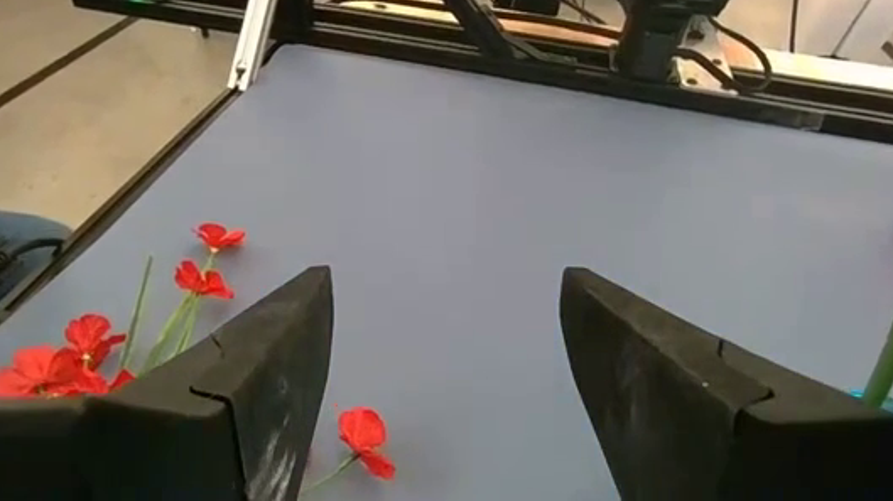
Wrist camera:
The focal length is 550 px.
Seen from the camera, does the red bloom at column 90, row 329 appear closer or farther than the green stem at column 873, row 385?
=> farther
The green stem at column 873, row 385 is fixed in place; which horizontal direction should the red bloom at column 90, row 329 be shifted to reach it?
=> right
